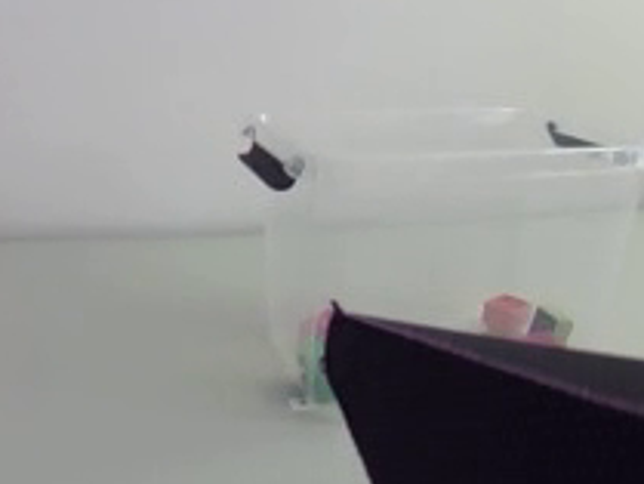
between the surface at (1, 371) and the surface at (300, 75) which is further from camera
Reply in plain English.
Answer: I think the surface at (300, 75).
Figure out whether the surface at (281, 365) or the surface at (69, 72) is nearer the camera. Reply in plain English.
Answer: The surface at (281, 365), I think.
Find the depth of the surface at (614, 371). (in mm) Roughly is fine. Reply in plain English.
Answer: Maybe 78 mm.
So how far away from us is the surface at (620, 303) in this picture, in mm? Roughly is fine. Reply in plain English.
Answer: Depth: 662 mm.
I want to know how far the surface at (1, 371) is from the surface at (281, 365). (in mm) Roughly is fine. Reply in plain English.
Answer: Best guess: 209 mm.
